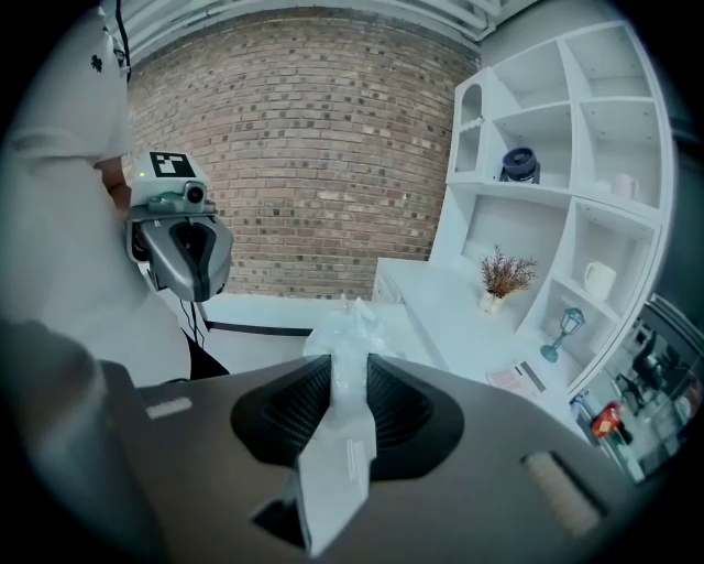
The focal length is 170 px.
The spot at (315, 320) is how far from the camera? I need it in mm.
1347 mm
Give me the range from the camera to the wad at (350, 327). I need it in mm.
121 mm
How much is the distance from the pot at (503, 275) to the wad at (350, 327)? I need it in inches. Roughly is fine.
27 in
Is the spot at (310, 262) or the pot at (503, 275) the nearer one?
The pot at (503, 275)
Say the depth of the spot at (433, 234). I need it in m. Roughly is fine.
1.15 m
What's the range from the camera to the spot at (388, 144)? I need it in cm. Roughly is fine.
84 cm
